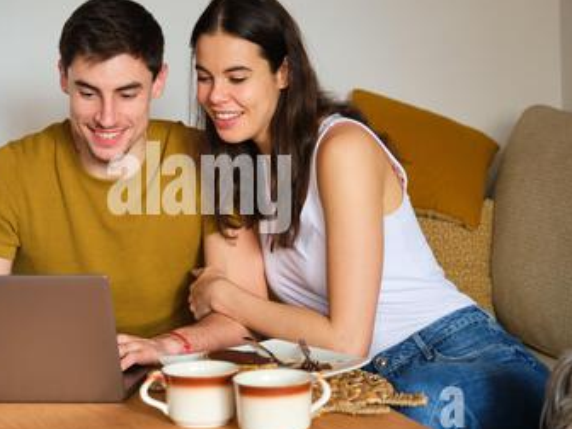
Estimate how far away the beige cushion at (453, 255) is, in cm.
254.7
